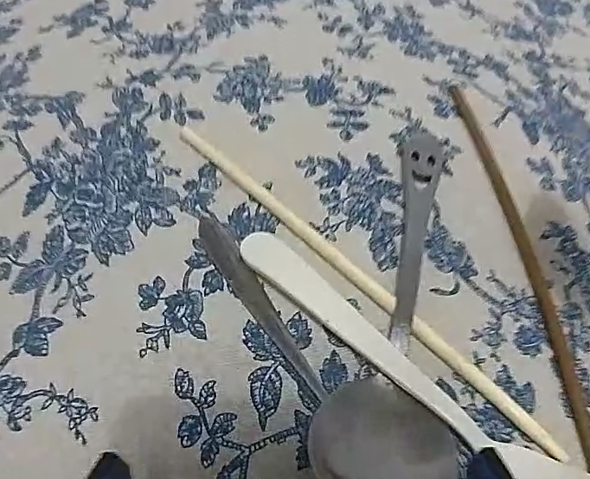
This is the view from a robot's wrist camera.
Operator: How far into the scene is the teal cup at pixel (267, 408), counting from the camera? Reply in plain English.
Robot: I can't answer that: there isn't a teal cup in the photo.
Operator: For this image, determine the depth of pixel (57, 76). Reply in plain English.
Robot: It's roughly 0.252 metres from the lens.
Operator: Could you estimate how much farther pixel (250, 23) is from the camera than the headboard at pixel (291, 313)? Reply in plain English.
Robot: I can't answer that: there isn't a headboard in the photo.
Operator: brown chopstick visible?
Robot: Yes.
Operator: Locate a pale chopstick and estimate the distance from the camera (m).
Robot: (362, 284), 0.179 metres
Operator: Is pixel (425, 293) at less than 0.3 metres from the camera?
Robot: Yes.
